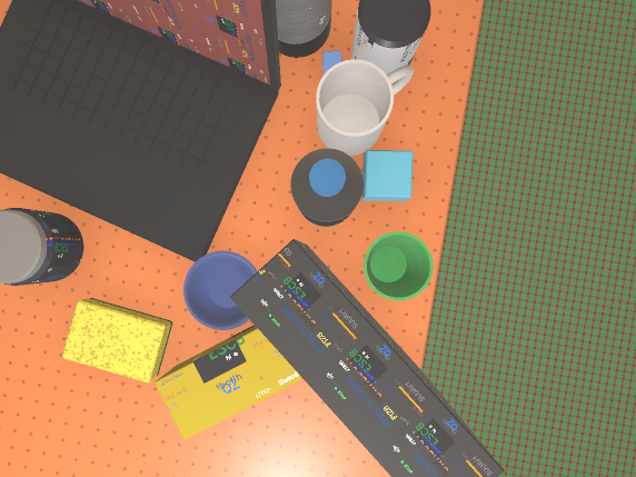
### What's the camera's distance to the laptop at [129, 98]? Round it. Reply in plain English.
Roughly 60 cm from the viewpoint.

### How distant is the laptop at [129, 98] from the cup at [398, 266]? Round it. Reply in plain English.
About 35 cm, straight-line.

### How far off is the cup at [398, 266] from whoever took this picture? Round it. Reply in plain English.
Looks like 60 cm.

### Camera-to-cube at [387, 175] range? Round it. Reply in plain English.
56 cm.

### Give me the range from the camera to point [378, 385]. Round it. Reply in plain English.
It's 33 cm away.

### Roughly how far is the bowl at [217, 288] from point [378, 385] in the actual scene? Round it. Reply in plain English.
~32 cm

### The bowl at [217, 288] is how far from the camera? Round it. Reply in plain English.
About 60 cm.

### Point [197, 109]: less than 28 cm from camera?
No

